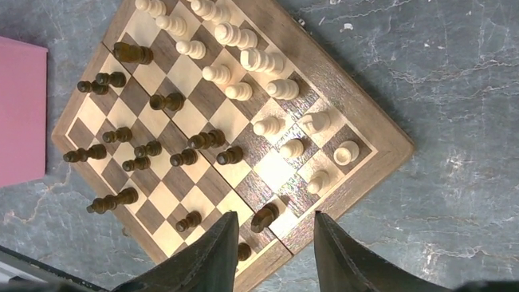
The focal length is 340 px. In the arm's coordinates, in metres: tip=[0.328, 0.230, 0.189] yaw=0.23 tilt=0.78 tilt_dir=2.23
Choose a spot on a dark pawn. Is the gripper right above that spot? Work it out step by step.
Dark pawn: pixel (190, 222)
Going straight down, the gripper lands at: (343, 168)
Gap right in the image: about -0.148 m
Gap up in the image: about -0.061 m
Image right, in the arm's axes = (cos(yaw), sin(yaw)) = (cos(0.23), sin(0.23)) = (0.974, 0.228)
Image up, in the arm's axes = (-sin(yaw), cos(yaw)) = (-0.228, 0.974)
Move = gap right * image right + gap up * image up = -0.148 * (0.974, 0.228) + (-0.061) * (-0.228, 0.974) = (-0.130, -0.093) m
Goal = tip + move = (0.328, 0.230) + (-0.130, -0.093) = (0.198, 0.137) m
Distance to move = sqrt((-0.130)^2 + (-0.093)^2) = 0.160 m
Lined up (within 0.02 m)? 0.160 >= 0.02, so no
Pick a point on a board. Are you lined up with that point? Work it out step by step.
Board: pixel (212, 188)
Going straight down, the gripper lands at: (343, 168)
Gap right in the image: about -0.128 m
Gap up in the image: about -0.028 m
Image right, in the arm's axes = (cos(yaw), sin(yaw)) = (cos(0.23), sin(0.23)) = (0.974, 0.228)
Image up, in the arm's axes = (-sin(yaw), cos(yaw)) = (-0.228, 0.974)
Move = gap right * image right + gap up * image up = -0.128 * (0.974, 0.228) + (-0.028) * (-0.228, 0.974) = (-0.118, -0.056) m
Goal = tip + move = (0.328, 0.230) + (-0.118, -0.056) = (0.210, 0.174) m
Distance to move = sqrt((-0.118)^2 + (-0.056)^2) = 0.131 m
Lined up (within 0.02 m)? 0.131 >= 0.02, so no
